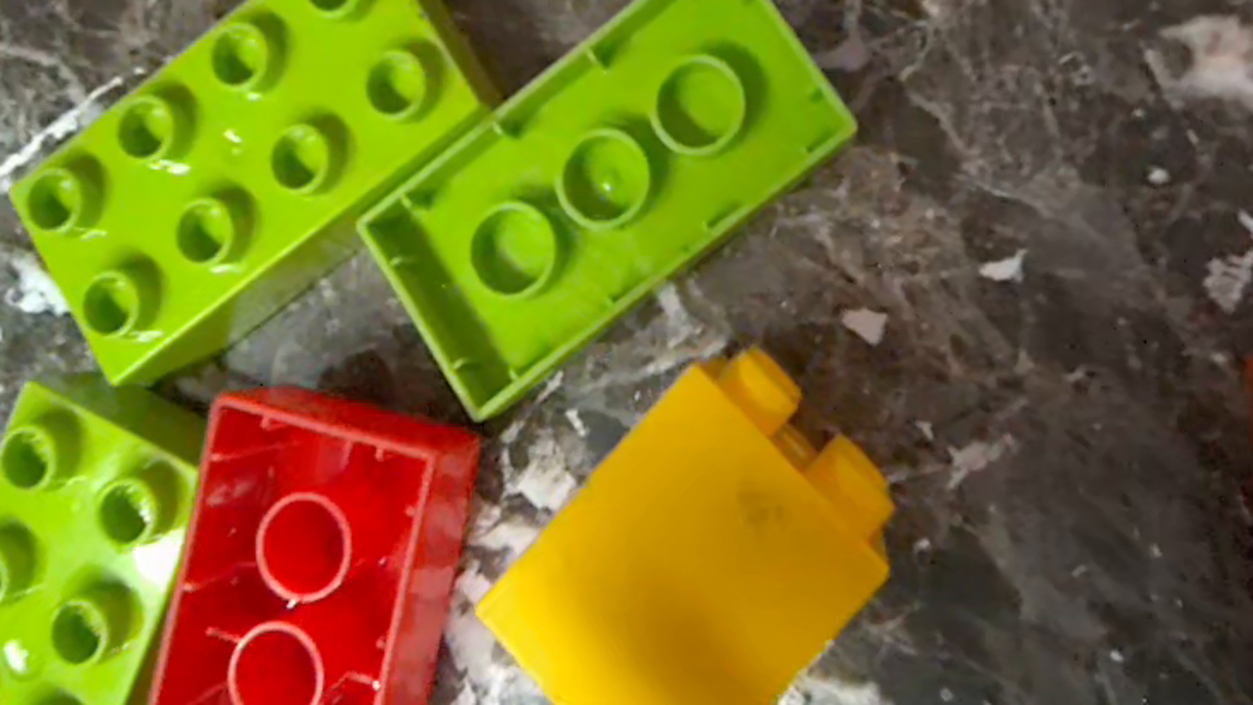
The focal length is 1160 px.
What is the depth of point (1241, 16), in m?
0.160
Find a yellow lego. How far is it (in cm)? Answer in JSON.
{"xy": [709, 556], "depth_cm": 13.4}
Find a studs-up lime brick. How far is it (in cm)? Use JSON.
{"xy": [194, 206], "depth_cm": 15.5}
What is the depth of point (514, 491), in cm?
17.0
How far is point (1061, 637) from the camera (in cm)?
15.7
